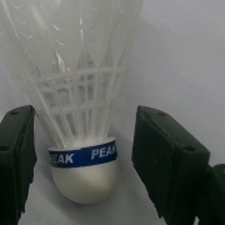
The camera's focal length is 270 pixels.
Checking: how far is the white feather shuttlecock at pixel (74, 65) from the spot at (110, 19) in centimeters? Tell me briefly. Just about 1.6cm.
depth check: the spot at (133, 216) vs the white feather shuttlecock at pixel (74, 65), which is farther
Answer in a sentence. The spot at (133, 216), it's more distant.
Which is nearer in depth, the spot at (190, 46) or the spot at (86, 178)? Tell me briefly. Looks like the spot at (86, 178).
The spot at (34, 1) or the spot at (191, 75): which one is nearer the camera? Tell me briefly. the spot at (34, 1)
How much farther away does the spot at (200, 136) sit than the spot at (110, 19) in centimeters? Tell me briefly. Roughly 5.1cm.
